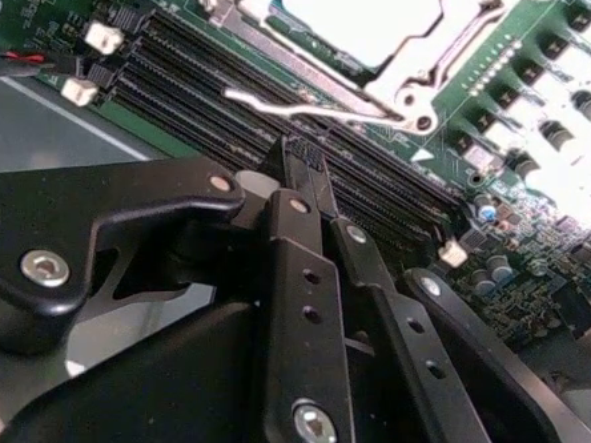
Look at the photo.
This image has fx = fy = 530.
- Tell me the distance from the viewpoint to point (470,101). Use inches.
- 7.3 in
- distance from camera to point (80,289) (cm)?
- 7.1 cm
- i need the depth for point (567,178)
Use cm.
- 20.2 cm
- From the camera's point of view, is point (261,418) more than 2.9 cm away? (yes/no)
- yes
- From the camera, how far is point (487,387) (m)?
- 0.103 m
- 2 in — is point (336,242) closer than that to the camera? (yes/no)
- no
